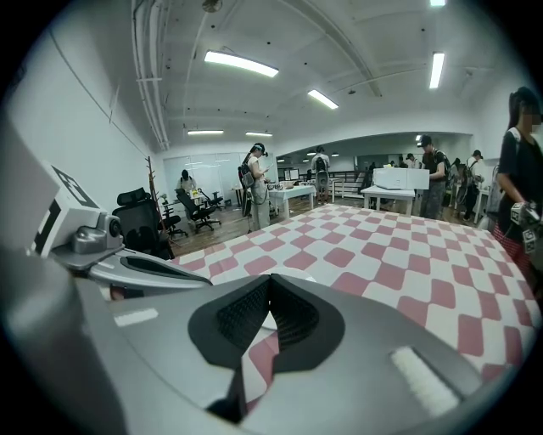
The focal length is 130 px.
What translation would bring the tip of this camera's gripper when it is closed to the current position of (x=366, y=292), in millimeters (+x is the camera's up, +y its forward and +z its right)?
(-103, 89, 194)

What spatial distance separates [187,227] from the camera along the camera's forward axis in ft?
10.945

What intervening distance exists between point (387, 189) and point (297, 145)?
4.547 m

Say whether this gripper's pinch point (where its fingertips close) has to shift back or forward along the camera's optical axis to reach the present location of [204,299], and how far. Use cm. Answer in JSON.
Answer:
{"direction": "back", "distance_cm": 4.5}

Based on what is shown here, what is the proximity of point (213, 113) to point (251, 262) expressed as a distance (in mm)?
5254

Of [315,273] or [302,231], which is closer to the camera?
[315,273]

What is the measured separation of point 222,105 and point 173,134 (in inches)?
82.71

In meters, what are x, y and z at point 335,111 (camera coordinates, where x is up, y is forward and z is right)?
(3.404, 3.369, 2.128)

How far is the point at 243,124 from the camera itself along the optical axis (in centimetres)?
474.6

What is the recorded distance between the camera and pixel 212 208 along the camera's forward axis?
2.958m

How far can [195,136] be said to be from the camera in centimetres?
399.4

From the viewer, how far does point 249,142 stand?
16.843ft

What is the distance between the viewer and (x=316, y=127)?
4.099 meters

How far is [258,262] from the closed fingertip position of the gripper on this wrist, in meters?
0.263

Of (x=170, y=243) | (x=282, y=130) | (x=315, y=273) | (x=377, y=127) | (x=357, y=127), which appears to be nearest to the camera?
(x=315, y=273)

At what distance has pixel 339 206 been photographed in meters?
0.792

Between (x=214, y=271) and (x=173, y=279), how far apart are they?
0.276 meters

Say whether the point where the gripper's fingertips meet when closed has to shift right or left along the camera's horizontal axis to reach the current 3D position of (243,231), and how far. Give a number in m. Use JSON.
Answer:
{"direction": "left", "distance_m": 0.582}

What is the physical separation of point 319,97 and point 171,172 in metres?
5.122

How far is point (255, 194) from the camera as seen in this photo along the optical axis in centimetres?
195.2

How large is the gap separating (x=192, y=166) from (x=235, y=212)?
2434mm

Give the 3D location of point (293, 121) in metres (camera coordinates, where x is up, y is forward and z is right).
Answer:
(3.797, 4.633, 0.882)

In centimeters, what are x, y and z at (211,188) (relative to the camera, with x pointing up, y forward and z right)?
(98.1, 464.5, -231.8)

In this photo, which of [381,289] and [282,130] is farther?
[282,130]

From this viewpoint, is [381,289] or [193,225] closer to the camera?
[381,289]

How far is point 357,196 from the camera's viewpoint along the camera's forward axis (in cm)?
395.7

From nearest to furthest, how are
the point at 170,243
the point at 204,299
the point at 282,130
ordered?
the point at 204,299 < the point at 170,243 < the point at 282,130
